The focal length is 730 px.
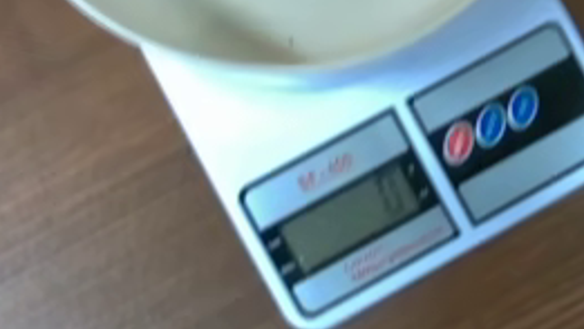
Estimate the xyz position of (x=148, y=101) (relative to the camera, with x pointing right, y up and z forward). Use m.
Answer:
(-0.058, 0.026, 0.303)

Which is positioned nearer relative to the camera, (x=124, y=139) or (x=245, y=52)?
(x=245, y=52)

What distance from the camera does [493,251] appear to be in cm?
28.9

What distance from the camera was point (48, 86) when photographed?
30.6cm

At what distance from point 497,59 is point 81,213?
176 mm

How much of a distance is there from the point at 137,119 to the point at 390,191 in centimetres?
10.8

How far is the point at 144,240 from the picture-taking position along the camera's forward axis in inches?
11.70

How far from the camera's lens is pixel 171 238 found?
0.30 m

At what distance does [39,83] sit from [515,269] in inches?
8.23

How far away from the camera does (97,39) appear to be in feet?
1.01

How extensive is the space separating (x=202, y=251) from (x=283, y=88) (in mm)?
74

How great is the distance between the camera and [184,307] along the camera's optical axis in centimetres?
29.4

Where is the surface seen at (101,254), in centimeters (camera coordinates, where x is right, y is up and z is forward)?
(-7.5, -3.6, 29.8)

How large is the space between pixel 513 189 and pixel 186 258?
13.2cm

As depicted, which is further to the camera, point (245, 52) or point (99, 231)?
point (99, 231)

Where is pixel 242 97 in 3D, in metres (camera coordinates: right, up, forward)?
(-0.018, 0.025, 0.277)

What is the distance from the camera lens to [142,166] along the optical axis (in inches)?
11.83

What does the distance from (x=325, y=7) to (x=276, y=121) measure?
0.05m

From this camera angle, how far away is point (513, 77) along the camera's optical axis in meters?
0.27

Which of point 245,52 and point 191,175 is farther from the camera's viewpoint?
point 191,175

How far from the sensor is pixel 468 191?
0.28 meters
